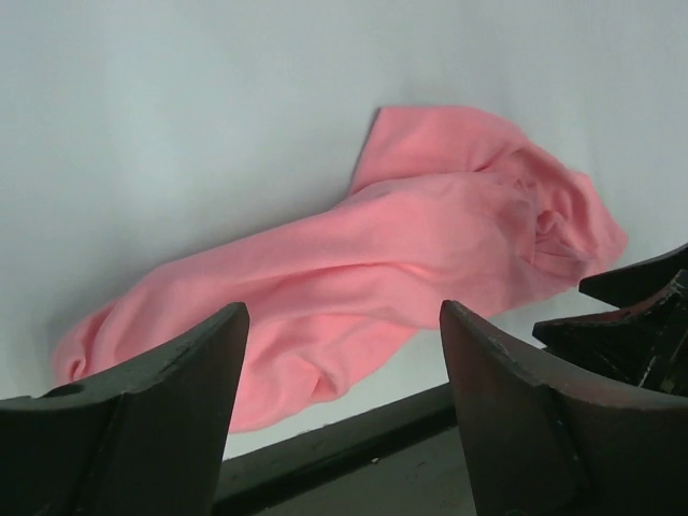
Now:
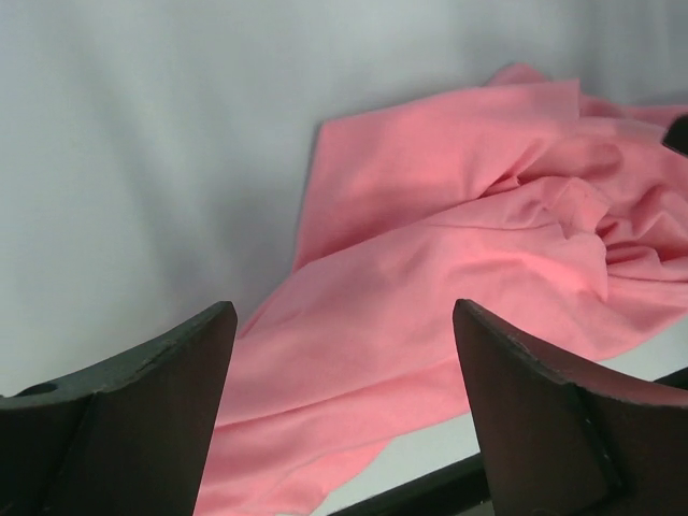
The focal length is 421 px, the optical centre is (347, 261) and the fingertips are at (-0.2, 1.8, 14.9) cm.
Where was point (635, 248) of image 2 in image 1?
[545, 237]
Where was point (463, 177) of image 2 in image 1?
[465, 157]
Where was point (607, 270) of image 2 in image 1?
[534, 243]
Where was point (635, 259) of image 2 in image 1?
[545, 242]
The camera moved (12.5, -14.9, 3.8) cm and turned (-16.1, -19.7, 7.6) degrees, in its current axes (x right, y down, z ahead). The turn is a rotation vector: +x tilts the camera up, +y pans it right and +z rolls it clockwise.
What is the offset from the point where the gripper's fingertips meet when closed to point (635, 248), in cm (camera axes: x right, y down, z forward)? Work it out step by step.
Match in image 1: (545, 237)
Lens distortion: small
With the camera's turn undone = (545, 237) rotated by (16.1, 19.7, -7.6) degrees = (778, 37)
Parallax in y = 37 - 248 = -211 px
Pixels from centre = 37 - 261 = -224 px
Depth = (focal length * move down - pixels from centre * move ahead) / parallax = (421 * (-14.9) - (-224) * 3.8) / (-211) = (-6272.9 - (-851.2)) / (-211) = -5421.7 / (-211) = 25.7 cm
Right of the camera: about 17.8 cm
Down from the camera: about -0.8 cm
From the fingertips = (right, down, depth) - fingertips = (17.8, -0.8, 25.7) - (-0.2, 1.8, 14.9) = (18.0, -2.6, 10.8) cm
Between the fingers? no
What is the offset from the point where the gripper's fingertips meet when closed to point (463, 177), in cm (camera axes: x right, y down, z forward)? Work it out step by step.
Match in image 1: (465, 157)
Lens distortion: small
With the camera's turn undone = (465, 157) rotated by (16.1, 19.7, -7.6) degrees = (648, -51)
Parallax in y = -51 - 177 = -228 px
Pixels from centre = -51 - 261 = -312 px
Depth = (focal length * move down - pixels from centre * move ahead) / parallax = (421 * (-14.9) - (-312) * 3.8) / (-228) = (-6272.9 - (-1185.6)) / (-228) = -5087.3 / (-228) = 22.3 cm
Right of the camera = (x - centre x) * depth / focal length = (463 - 347) * 22.3 / 421 = 6.1 cm
Down from the camera = (y - centre y) * depth / focal length = (177 - 261) * 22.3 / 421 = -4.4 cm
From the fingertips = (right, down, depth) - fingertips = (6.1, -4.4, 22.3) - (-0.2, 1.8, 14.9) = (6.3, -6.2, 7.4) cm
Between the fingers? no
